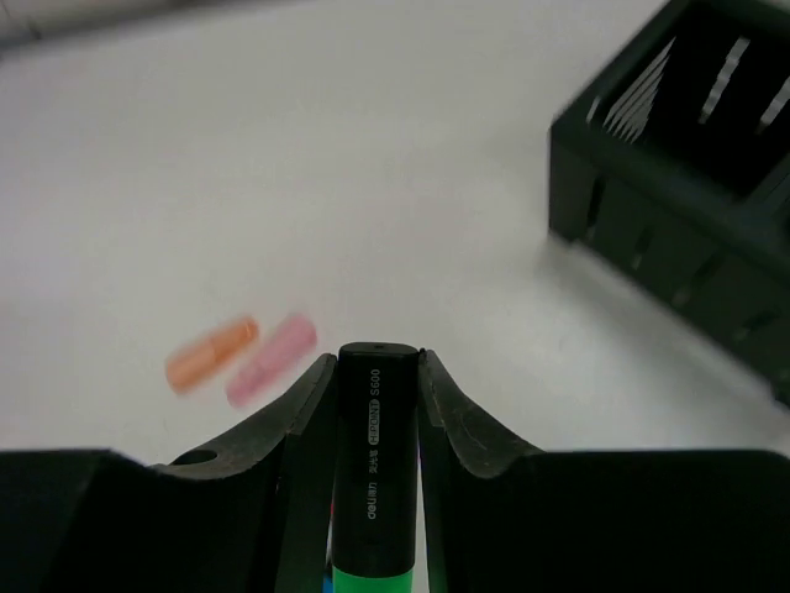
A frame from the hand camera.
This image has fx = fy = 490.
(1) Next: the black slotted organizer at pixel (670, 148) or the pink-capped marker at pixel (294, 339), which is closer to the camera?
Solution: the black slotted organizer
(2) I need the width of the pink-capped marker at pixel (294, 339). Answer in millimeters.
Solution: 25 mm
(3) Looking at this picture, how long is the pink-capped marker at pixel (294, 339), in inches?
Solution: 3.4 in
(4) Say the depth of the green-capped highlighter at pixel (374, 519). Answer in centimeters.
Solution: 12.7 cm
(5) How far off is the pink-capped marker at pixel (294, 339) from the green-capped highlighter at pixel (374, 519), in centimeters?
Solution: 25.2 cm
